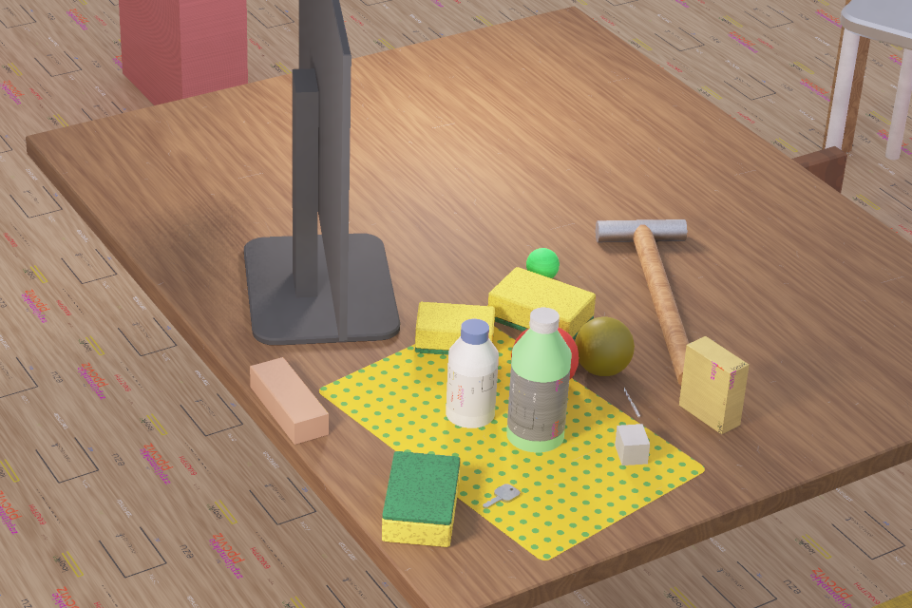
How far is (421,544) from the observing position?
6.832ft

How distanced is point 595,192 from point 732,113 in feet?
5.290

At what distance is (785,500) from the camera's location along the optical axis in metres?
2.191

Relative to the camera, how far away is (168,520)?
121.75 inches

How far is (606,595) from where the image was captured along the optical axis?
299.5cm

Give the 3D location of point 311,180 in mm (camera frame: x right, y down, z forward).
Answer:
(-163, -139, 2339)

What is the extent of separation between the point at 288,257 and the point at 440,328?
0.253 metres

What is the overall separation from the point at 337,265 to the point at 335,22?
25.9 centimetres

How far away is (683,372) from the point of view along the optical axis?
2.271 metres

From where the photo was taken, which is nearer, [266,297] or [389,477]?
[389,477]

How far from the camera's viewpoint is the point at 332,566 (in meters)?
3.021

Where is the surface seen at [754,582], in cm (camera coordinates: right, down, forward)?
(43.5, 40.6, 303.1)

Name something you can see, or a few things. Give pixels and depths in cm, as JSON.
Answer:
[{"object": "block", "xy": [289, 400], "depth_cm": 222.4}, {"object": "box", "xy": [713, 385], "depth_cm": 223.7}]

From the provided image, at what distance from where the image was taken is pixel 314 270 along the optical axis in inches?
94.76

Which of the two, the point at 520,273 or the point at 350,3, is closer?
the point at 520,273

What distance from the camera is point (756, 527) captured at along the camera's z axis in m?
3.135

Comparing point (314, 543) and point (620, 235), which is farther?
point (314, 543)

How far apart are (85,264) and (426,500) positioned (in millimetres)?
1710
